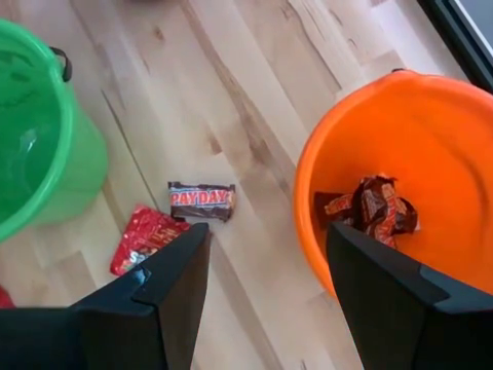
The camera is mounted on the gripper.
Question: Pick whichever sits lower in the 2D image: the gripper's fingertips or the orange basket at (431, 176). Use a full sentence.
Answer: The gripper's fingertips are lower in the 2D image.

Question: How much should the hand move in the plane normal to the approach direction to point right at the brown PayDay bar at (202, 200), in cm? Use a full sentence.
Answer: The in-plane displacement from the gripper axis to the brown PayDay bar at (202, 200) amounts to 5.2 cm left and 7.4 cm down.

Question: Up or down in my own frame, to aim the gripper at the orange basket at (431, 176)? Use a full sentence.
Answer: To aim directly at the orange basket at (431, 176), the end effector must shift, in its own frame, down.

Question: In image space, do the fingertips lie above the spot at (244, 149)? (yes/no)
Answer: No.

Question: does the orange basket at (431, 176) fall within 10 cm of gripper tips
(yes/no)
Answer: No

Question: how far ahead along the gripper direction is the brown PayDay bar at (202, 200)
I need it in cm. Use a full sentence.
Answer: Ignoring sideways offset, the brown PayDay bar at (202, 200) is ahead of the fingertips along the tool axis by 20.0 cm.

